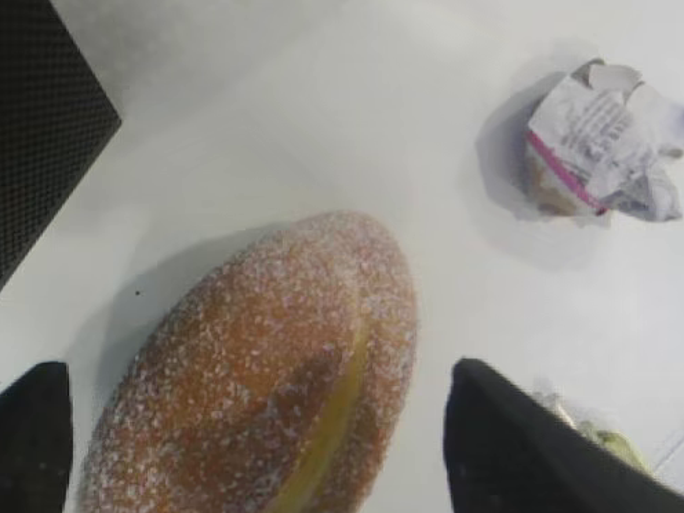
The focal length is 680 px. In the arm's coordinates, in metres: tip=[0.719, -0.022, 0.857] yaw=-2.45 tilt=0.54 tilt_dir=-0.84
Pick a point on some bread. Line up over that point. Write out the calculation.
Bread: pixel (240, 439)
Where the gripper would land: (259, 399)
Offset right in the image ≈ -0.004 m
Offset up in the image ≈ -0.008 m
Image right, in the arm's axes = (cos(yaw), sin(yaw)) = (cos(-2.45), sin(-2.45)) = (-0.770, -0.638)
Image up, in the arm's axes = (-sin(yaw), cos(yaw)) = (0.638, -0.770)
Move = offset right × image right + offset up × image up = -0.004 × (-0.770, -0.638) + (-0.008) × (0.638, -0.770) = (-0.002, 0.009) m
New position = tip + move = (0.719, -0.022) + (-0.002, 0.009) = (0.717, -0.013) m
Length of the move = √((-0.002)² + 0.009²) = 0.009 m
Lined up before the move (within 0.02 m)? 0.009 < 0.02, so yes
